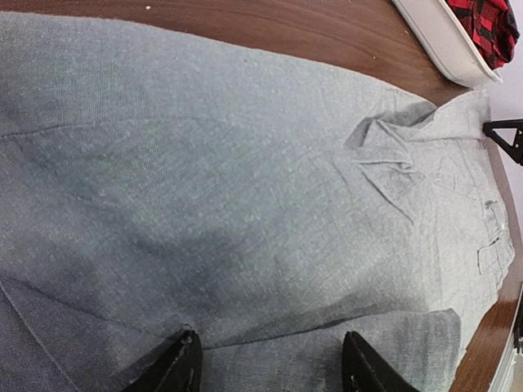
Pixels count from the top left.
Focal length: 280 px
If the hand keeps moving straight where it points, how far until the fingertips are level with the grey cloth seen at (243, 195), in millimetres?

Around 36 mm

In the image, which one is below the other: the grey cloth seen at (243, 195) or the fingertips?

The fingertips

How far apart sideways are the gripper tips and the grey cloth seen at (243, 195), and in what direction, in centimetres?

Left by 1 cm

